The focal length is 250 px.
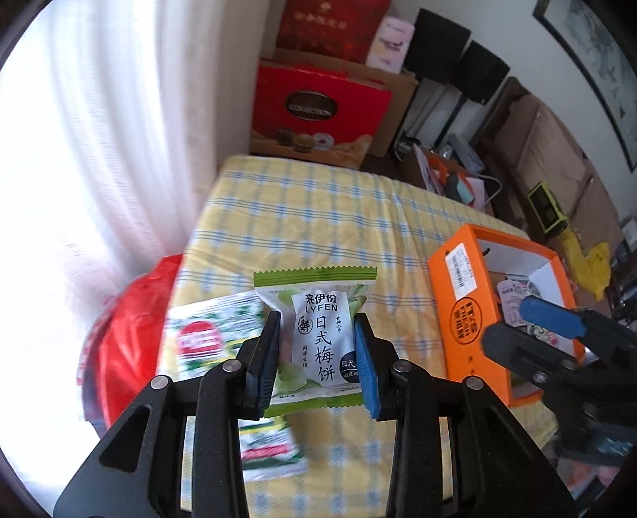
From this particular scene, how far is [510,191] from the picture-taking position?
0.64m

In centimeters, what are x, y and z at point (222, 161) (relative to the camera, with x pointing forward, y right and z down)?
(29.6, -12.7, -12.8)

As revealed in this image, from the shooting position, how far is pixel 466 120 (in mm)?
805

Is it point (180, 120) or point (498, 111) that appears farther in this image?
point (498, 111)

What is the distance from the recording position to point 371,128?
0.49 metres

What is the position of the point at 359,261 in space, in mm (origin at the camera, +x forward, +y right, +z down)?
(237, 42, 3)

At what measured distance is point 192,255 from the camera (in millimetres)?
206

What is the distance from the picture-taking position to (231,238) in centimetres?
22.3

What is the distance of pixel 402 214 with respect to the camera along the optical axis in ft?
0.93

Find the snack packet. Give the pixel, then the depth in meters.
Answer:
(319,343), 0.100 meters

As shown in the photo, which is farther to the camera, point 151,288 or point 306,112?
point 306,112

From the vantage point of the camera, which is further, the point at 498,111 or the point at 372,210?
the point at 498,111

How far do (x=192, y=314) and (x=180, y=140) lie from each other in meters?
0.17

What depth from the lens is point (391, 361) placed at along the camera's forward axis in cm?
7.9

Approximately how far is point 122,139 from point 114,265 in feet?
0.67

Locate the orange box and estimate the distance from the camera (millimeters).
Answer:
(470, 319), 178 millimeters

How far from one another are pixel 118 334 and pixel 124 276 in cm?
11.1

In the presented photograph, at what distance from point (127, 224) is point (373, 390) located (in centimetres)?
34.1

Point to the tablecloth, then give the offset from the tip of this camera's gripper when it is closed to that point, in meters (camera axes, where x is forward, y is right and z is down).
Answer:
(319, 223), offset (0.122, 0.003, -0.070)

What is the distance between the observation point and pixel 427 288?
0.24 meters
